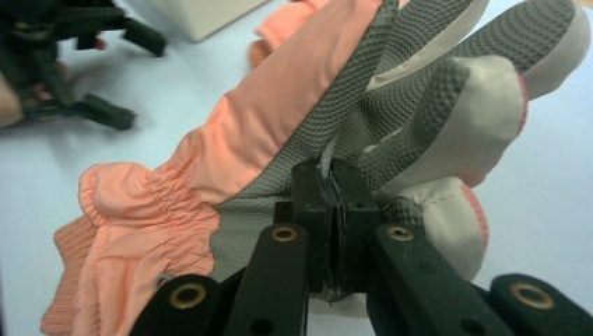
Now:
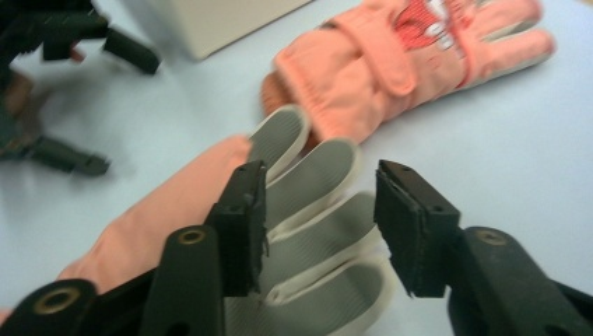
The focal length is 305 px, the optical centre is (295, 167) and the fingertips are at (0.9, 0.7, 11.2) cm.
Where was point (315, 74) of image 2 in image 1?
[286, 31]
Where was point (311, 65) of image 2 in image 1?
[283, 26]
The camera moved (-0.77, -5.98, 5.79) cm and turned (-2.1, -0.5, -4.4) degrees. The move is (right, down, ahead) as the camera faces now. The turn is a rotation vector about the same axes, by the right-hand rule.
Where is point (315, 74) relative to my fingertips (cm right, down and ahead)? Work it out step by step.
Match in image 1: (286, 31)
Lens distortion: small
With the camera's turn undone = (286, 31) rotated by (2.1, 0.5, 4.4) degrees = (300, 17)
Disparity in y = 17 - 74 = -57 px
Pixels from centre = 17 - 167 = -150 px
Depth = (focal length * move down - pixels from centre * move ahead) / disparity = (305 * (-5.98) - (-150) * 5.79) / (-57) = (-1823.9 - (-868.5)) / (-57) = -955.4 / (-57) = 16.8 cm
Right of the camera = (x - centre x) * depth / focal length = (315 - 295) * 16.8 / 305 = 1.1 cm
Down from the camera = (y - centre y) * depth / focal length = (74 - 167) * 16.8 / 305 = -5.1 cm
Offset = (right, down, depth) - fingertips = (1.1, -5.1, 16.8) - (0.9, 0.7, 11.2) = (0.2, -5.8, 5.6) cm
Between the fingers? no
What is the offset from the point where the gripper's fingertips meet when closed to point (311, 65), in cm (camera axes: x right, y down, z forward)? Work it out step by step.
Match in image 1: (283, 26)
Lens distortion: small
With the camera's turn undone = (283, 26) rotated by (2.1, 0.5, 4.4) degrees = (297, 12)
Disparity in y = 12 - 65 = -53 px
Pixels from centre = 12 - 167 = -155 px
Depth = (focal length * move down - pixels from centre * move ahead) / disparity = (305 * (-5.98) - (-155) * 5.79) / (-53) = (-1823.9 - (-897.45)) / (-53) = -926.45 / (-53) = 17.5 cm
Right of the camera = (x - centre x) * depth / focal length = (311 - 295) * 17.5 / 305 = 0.9 cm
Down from the camera = (y - centre y) * depth / focal length = (65 - 167) * 17.5 / 305 = -5.9 cm
Offset = (right, down, depth) - fingertips = (0.9, -5.9, 17.5) - (0.9, 0.7, 11.2) = (0.0, -6.6, 6.3) cm
Between the fingers? no
